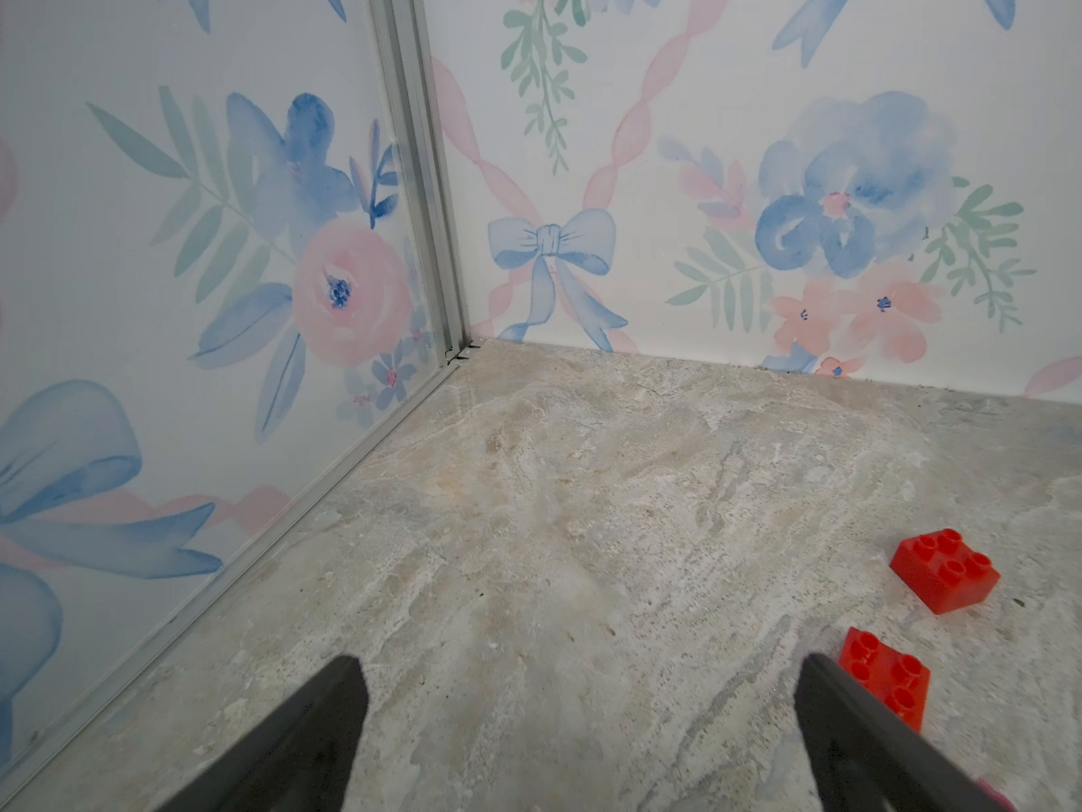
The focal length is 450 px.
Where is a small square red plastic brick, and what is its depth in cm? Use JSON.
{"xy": [950, 573], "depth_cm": 22.6}
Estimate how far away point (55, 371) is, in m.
0.226
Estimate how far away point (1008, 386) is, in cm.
42.5
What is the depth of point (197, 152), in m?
0.274
